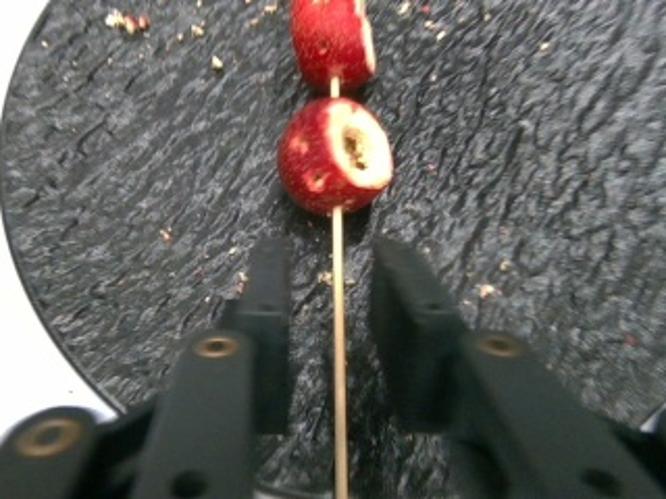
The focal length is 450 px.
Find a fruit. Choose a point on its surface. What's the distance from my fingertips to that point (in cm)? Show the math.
Where the fingertips would meet: pixel (324, 279), depth ≈ 11.4 cm
Fruit: pixel (336, 156), depth ≈ 9.2 cm
Ahead = object depth - fingertip depth = 9.2 - 11.4 = -2.2 cm
Right of the fingertips ≈ 0.1 cm
Down from the fingertips ≈ -2.6 cm
Distance = sqrt(ahead^2 + right^2 + down^2) = sqrt((-2.2)^2 + 0.1^2 + (-2.6)^2) = 3.4 cm
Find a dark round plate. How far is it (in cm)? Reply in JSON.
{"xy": [546, 102], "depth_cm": 14.3}
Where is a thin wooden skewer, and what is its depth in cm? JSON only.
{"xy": [342, 458], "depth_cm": 10.2}
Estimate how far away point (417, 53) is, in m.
0.152
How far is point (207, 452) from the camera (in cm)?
5.0
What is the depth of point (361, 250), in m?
0.130
